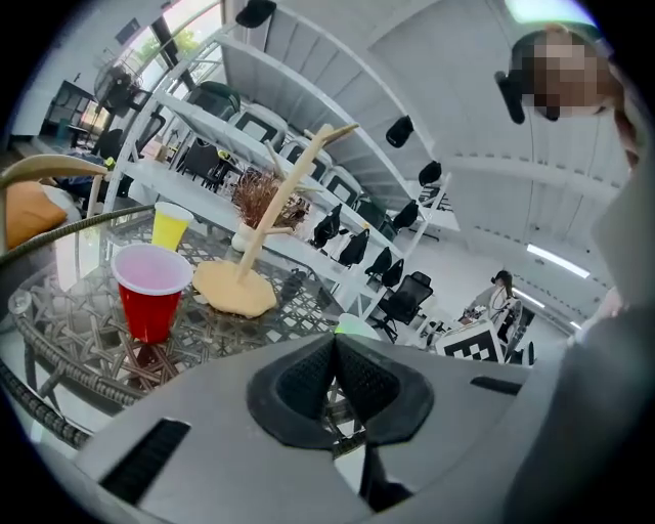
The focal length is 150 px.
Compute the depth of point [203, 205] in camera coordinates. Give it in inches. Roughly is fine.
24 inches

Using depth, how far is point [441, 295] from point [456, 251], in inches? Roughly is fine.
54 inches

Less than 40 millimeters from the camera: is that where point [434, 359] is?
No

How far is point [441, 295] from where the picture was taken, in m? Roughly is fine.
3.71 meters

